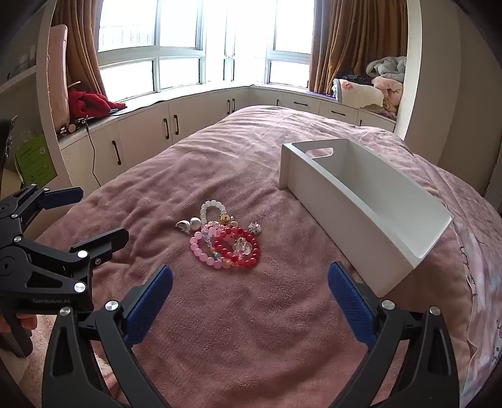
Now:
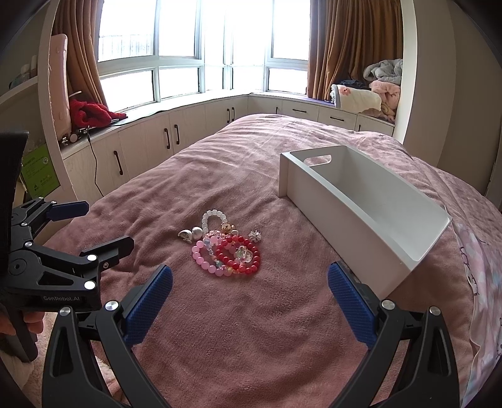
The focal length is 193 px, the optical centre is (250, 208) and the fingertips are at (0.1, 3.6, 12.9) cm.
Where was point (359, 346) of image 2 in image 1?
[359, 344]
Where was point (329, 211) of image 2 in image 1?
[332, 205]
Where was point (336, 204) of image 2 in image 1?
[340, 198]
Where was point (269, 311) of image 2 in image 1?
[269, 305]
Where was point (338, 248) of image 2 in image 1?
[339, 242]
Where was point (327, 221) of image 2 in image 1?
[329, 215]
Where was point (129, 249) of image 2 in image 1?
[123, 242]
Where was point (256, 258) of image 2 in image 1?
[255, 251]
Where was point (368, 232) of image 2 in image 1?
[373, 227]
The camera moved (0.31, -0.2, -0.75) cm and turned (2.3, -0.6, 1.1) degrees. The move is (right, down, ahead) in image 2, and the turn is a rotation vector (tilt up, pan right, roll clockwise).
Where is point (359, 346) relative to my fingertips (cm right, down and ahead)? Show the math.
Same point in image 1: (359, 344)
Lens distortion: too large to triangulate
Estimated depth: about 16.3 cm
Right of the camera: about 13.3 cm
Down from the camera: about 16.8 cm
From the fingertips = (right, down, depth) - fingertips = (13.3, 16.8, 16.3) - (0.1, 3.6, 12.9) = (13.2, 13.2, 3.4) cm
Between the fingers? no
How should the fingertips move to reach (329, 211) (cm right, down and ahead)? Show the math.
Same point in image 1: (332, 205)
Lens distortion: small
Corrected for the turn = (332, 205) rotated by (-2.3, 0.6, -1.1) degrees = (334, 211)
Disparity in x = 334 - 329 = 5 px, too small to triangulate
Estimated depth: about 27.0 cm
Right of the camera: about 11.7 cm
Down from the camera: about 0.4 cm
From the fingertips = (right, down, depth) - fingertips = (11.7, 0.4, 27.0) - (0.1, 3.6, 12.9) = (11.6, -3.2, 14.1) cm
Between the fingers? no
